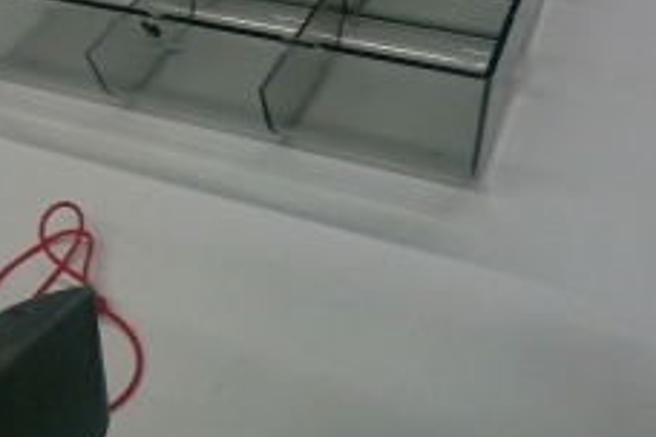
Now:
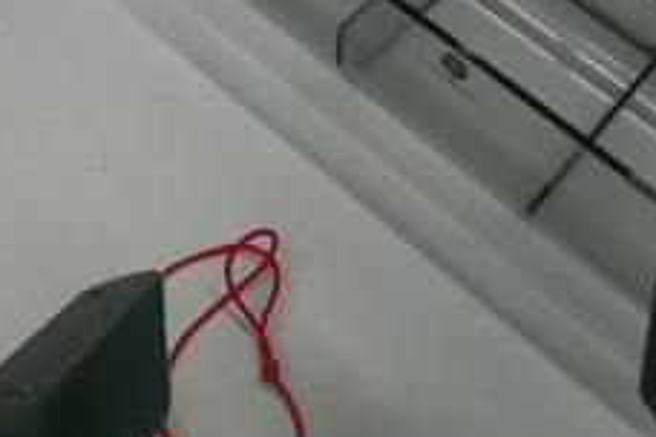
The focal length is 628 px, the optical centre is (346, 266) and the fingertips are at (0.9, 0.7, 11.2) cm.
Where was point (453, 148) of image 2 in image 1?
[211, 114]
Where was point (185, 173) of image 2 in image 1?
[8, 205]
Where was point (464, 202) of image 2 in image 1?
[236, 152]
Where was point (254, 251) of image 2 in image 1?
[71, 234]
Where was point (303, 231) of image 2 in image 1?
[109, 210]
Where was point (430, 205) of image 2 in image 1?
[210, 163]
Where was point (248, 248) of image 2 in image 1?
[66, 234]
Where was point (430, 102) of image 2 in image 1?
[192, 97]
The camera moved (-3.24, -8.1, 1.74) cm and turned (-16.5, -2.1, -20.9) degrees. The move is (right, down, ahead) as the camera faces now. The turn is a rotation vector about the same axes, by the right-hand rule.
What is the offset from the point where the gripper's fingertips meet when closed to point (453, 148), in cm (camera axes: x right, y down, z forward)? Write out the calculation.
Same point in image 1: (211, 114)
Lens distortion: small
Corrected for the turn = (211, 114) rotated by (16.5, 2.1, 20.9) degrees = (325, -134)
Shift in y = -134 − 148 = -282 px
Pixels from centre = -134 − 266 = -400 px
Depth = (focal length × move down − pixels from centre × move ahead) ÷ shift = (628 × (-8.1) − (-400) × 1.74) ÷ (-282) = (-5086.8 − (-696)) ÷ (-282) = -4390.8 ÷ (-282) = 15.6 cm
Right of the camera = (x − centre x) × depth ÷ focal length = (453 − 346) × 15.6 ÷ 628 = 2.7 cm
Down from the camera = (y − centre y) × depth ÷ focal length = (148 − 266) × 15.6 ÷ 628 = -2.9 cm
Offset = (right, down, depth) − fingertips = (2.7, -2.9, 15.6) − (0.9, 0.7, 11.2) = (1.8, -3.6, 4.4) cm
Would closing now pinch that exact spot? no
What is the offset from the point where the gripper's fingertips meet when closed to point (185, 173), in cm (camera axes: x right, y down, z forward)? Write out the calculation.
Same point in image 1: (8, 205)
Lens distortion: small
Corrected for the turn = (8, 205) rotated by (16.5, 2.1, 20.9) degrees = (86, -109)
Shift in y = -109 − 173 = -282 px
Pixels from centre = -109 − 266 = -375 px
Depth = (focal length × move down − pixels from centre × move ahead) ÷ shift = (628 × (-8.1) − (-375) × 1.74) ÷ (-282) = (-5086.8 − (-652.5)) ÷ (-282) = -4434.3 ÷ (-282) = 15.7 cm
Right of the camera = (x − centre x) × depth ÷ focal length = (185 − 346) × 15.7 ÷ 628 = -4.0 cm
Down from the camera = (y − centre y) × depth ÷ focal length = (173 − 266) × 15.7 ÷ 628 = -2.3 cm
Offset = (right, down, depth) − fingertips = (-4.0, -2.3, 15.7) − (0.9, 0.7, 11.2) = (-4.9, -3.0, 4.5) cm
Would closing now pinch that exact spot? no
